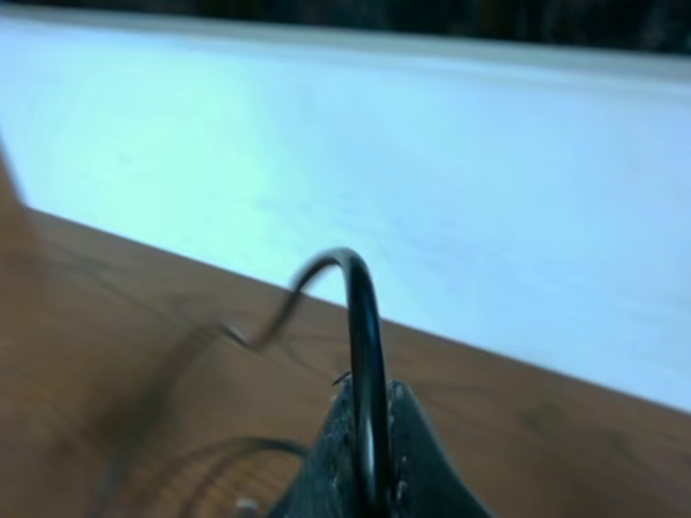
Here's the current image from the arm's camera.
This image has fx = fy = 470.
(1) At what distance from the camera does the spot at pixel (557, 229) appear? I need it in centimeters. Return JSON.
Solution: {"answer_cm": 51.0}
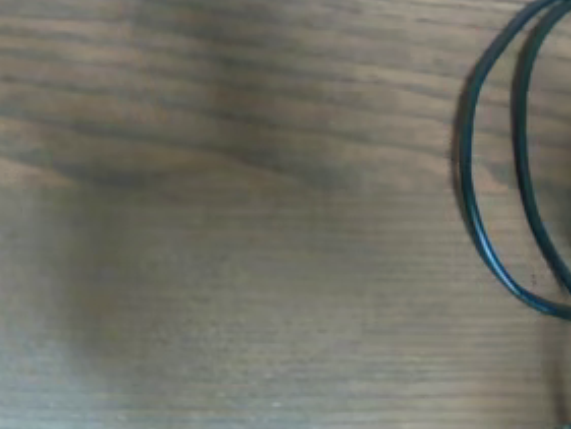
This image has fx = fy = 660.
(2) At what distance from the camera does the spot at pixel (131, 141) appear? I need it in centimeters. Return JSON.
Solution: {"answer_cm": 25.7}
